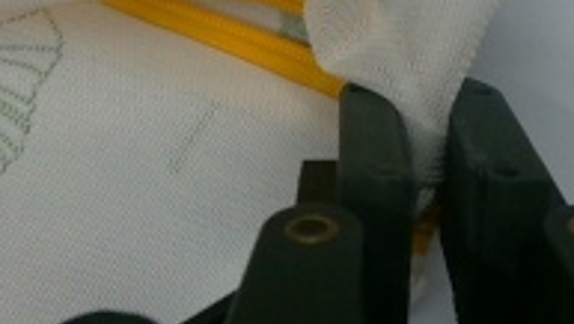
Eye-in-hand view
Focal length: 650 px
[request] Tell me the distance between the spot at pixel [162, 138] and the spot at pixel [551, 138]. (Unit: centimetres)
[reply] Approximately 7.1 cm.
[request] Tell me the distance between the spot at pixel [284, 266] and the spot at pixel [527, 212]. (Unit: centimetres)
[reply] Approximately 2.9 cm.
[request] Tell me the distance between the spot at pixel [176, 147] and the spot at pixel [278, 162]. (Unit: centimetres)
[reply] Approximately 1.6 cm.
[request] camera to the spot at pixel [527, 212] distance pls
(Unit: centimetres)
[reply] Approximately 7.3 cm.
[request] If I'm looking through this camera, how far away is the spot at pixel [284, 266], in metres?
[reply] Approximately 0.067 m.
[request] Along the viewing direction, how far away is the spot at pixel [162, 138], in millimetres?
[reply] Approximately 102 mm.
